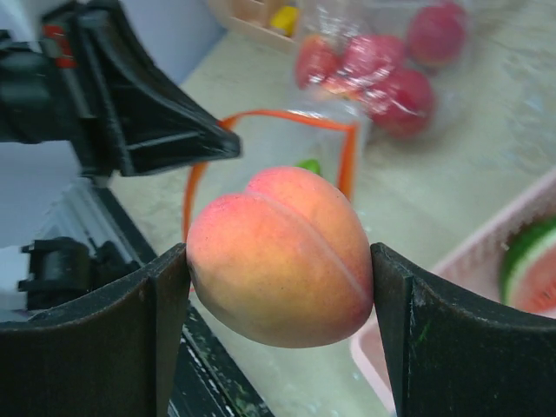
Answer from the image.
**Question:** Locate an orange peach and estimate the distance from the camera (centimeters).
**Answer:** 279,248, 11.3 centimeters

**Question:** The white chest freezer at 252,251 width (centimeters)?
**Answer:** I'd need a view that shows the white chest freezer, and this one doesn't.

